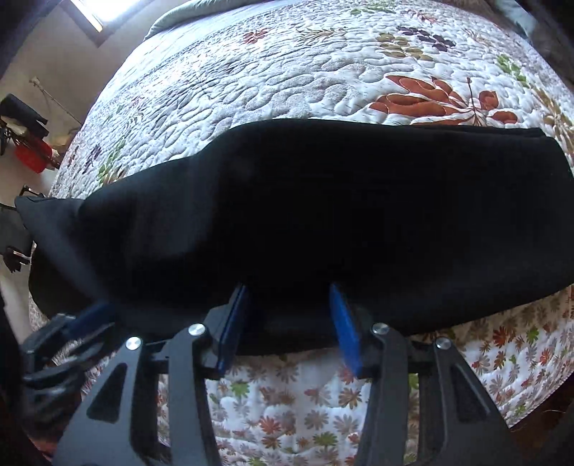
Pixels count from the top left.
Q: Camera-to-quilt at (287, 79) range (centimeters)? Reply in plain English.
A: That's 17.5 cm.
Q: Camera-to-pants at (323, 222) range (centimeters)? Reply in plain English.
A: That's 10.7 cm.
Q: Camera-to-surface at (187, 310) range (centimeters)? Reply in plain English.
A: That's 12.1 cm.
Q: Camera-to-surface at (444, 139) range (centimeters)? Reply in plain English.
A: That's 9.8 cm.
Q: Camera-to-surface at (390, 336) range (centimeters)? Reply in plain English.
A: That's 6.8 cm.
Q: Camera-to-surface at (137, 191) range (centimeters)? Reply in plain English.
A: That's 13.9 cm.
